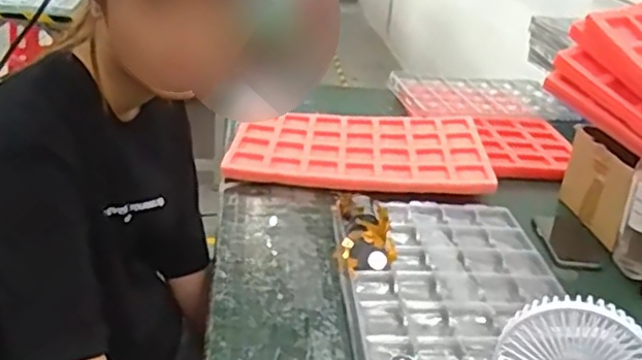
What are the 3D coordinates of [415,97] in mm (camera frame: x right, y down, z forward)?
(238, -208, 1673)

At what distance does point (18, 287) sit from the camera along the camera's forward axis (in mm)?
832

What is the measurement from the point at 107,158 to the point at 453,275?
1.617 ft

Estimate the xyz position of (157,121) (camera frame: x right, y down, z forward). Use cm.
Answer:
(-21.7, -7.8, 90.5)

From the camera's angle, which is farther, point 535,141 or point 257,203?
point 535,141

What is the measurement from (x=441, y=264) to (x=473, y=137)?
49.1cm

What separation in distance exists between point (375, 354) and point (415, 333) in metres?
0.07

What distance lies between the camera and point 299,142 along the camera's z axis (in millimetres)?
1360

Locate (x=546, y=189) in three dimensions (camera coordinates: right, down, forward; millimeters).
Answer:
(458, 19, 1341)

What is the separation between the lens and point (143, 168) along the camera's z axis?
2.975 ft

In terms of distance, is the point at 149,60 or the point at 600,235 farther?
the point at 600,235

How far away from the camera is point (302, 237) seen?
1070 millimetres

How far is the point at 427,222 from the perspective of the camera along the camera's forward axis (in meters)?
1.10

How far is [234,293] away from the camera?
920 mm

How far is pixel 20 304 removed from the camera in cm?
83.6

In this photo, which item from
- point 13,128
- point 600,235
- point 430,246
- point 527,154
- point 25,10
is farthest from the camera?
point 25,10

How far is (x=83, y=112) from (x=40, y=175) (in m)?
0.09

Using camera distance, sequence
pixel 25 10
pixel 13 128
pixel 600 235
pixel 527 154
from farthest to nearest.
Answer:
pixel 25 10
pixel 527 154
pixel 600 235
pixel 13 128

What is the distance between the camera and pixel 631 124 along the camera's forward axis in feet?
3.35

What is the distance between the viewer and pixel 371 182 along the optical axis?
4.015ft

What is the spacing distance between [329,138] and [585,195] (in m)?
0.51

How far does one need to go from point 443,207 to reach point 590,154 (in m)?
0.30

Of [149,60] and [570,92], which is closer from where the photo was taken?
[149,60]
